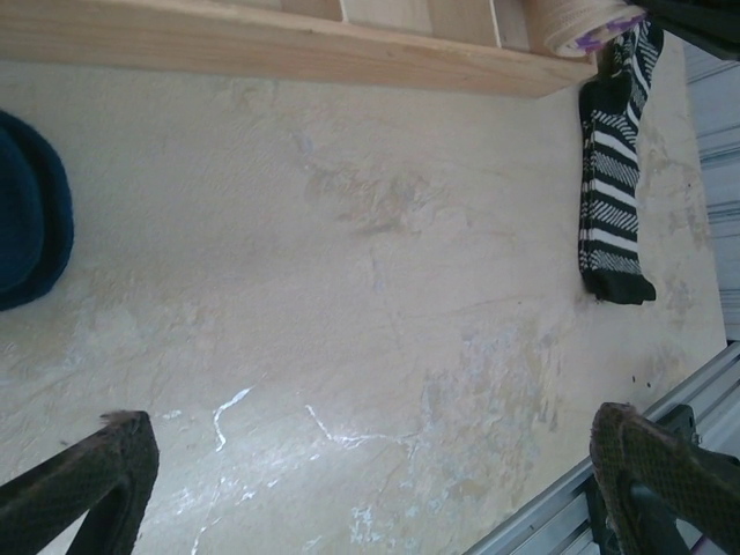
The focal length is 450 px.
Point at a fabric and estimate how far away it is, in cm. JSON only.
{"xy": [27, 149], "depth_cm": 15.2}
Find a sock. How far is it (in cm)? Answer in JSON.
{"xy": [613, 101], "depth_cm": 39.8}
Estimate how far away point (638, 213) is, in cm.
45.4
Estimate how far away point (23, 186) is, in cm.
14.3
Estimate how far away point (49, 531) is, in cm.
6.4
